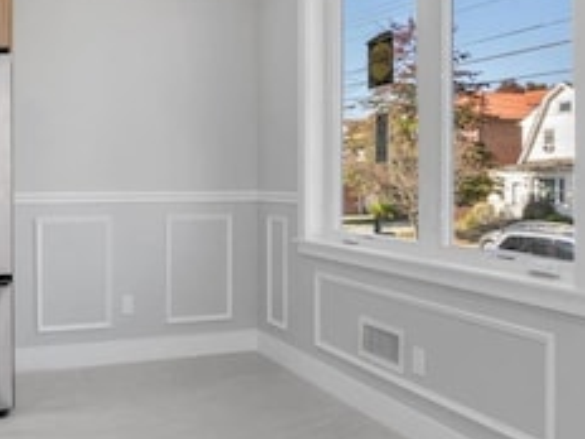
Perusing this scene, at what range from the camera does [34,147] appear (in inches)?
155

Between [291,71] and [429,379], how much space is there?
6.34 feet

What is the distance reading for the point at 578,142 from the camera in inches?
93.9

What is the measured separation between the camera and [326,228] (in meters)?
4.11

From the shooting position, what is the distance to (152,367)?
4.13 meters

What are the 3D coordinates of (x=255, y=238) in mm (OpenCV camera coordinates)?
(-263, 112, 4606)

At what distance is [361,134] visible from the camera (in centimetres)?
383

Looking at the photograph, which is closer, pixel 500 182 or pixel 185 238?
pixel 500 182

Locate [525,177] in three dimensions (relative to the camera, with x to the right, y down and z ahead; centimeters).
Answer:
(82, -16, 277)

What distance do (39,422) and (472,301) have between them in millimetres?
1947

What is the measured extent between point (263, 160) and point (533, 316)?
7.47 ft

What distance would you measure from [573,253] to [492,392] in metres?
0.58

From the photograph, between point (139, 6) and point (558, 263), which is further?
point (139, 6)

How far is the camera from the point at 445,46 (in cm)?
304

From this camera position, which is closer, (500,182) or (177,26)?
(500,182)

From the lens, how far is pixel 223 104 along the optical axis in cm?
447

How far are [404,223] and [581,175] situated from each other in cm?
120

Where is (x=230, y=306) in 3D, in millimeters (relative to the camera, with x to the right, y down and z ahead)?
(-418, 539, 4539)

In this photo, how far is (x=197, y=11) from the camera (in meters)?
4.35

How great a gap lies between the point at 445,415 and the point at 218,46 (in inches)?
101

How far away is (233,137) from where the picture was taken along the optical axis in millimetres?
4516
